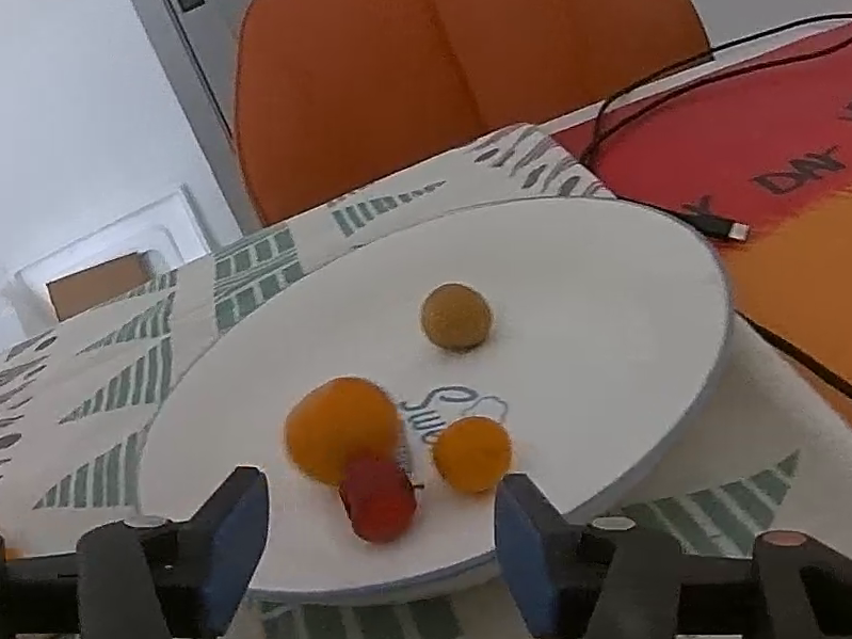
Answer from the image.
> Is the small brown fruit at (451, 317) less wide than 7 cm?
Yes.
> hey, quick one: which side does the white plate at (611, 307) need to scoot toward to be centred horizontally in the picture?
Left.
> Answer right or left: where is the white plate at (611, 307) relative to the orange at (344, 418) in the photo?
Right.
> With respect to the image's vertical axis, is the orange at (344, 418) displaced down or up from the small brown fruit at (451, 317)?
Down.
